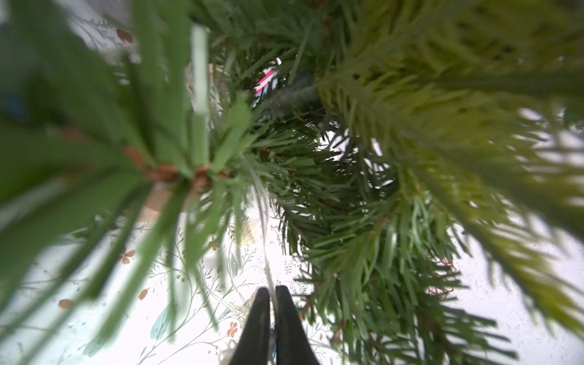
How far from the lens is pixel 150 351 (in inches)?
6.64

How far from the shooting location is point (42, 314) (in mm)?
129

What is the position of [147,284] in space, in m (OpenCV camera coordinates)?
(-0.113, 0.085, 0.178)

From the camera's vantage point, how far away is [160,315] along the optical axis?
0.592ft

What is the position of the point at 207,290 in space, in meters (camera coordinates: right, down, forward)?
(-0.075, 0.109, 0.218)

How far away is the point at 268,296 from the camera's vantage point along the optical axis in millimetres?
77

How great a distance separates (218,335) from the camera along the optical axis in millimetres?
216

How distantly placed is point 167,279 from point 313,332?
173 millimetres

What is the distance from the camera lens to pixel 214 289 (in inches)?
8.81

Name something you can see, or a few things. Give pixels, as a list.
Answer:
- string lights [268,272]

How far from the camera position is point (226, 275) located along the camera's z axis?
0.237m

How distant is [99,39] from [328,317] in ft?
0.917

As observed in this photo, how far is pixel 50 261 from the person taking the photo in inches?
5.37

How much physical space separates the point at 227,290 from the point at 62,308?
0.136 m
